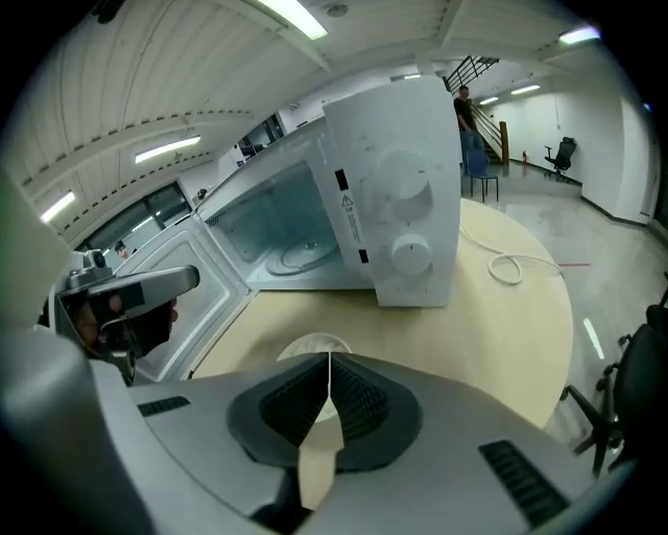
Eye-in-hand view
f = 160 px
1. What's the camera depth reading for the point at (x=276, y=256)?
0.435 metres, roughly.
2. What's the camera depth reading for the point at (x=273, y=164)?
0.164 metres, roughly.
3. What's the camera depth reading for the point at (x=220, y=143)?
2.934 metres, roughly.
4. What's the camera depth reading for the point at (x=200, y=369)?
0.265 metres, roughly.
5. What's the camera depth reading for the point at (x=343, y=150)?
0.115 metres, roughly.
